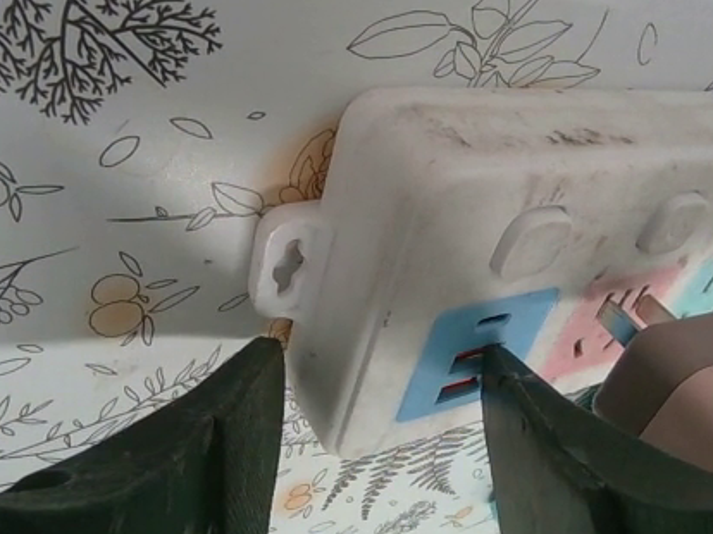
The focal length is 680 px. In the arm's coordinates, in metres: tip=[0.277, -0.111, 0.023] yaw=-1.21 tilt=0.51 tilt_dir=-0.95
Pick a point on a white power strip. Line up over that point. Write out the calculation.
White power strip: at (477, 221)
Where the gripper would land: (379, 355)
Error right in the image: about 0.012 m
Error up in the image: about 0.044 m
Image right, in the arm's axes = (cos(yaw), sin(yaw)) = (cos(-1.21), sin(-1.21)) = (0.353, -0.936)
Image up, in the arm's axes = (-sin(yaw), cos(yaw)) = (0.936, 0.353)
Move = error right * image right + error up * image up = 0.012 * (0.353, -0.936) + 0.044 * (0.936, 0.353) = (0.045, 0.004) m
Goal = tip + move = (0.277, -0.111) + (0.045, 0.004) = (0.322, -0.107) m
Distance to move = sqrt(0.045^2 + 0.004^2) = 0.045 m
Lined up already (within 0.02 m)? 0.045 >= 0.02, so no
